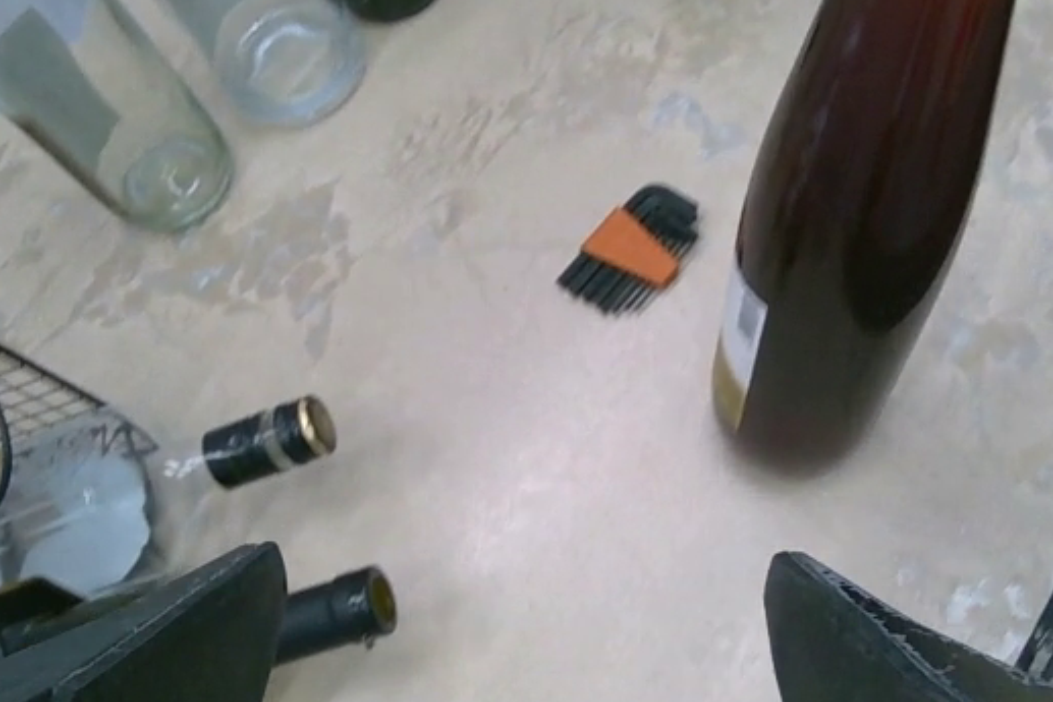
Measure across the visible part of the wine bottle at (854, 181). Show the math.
Physical span ≈ 6.5 cm
Opposite edges: (760, 154), (965, 213)
Span in the image = √((965 - 760)² + (213 - 154)²) = 213 px
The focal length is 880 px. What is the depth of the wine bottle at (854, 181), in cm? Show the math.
Distance = focal length · physical span / span in the image = 880 · 6.5 / 213 = 26.9 cm
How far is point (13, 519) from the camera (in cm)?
37.3
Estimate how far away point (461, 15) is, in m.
0.558
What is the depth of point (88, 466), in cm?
39.4
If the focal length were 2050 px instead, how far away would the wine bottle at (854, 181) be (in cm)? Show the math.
Distance = focal length · physical span / span in the image = 2050 · 6.5 / 213 = 62.6 cm
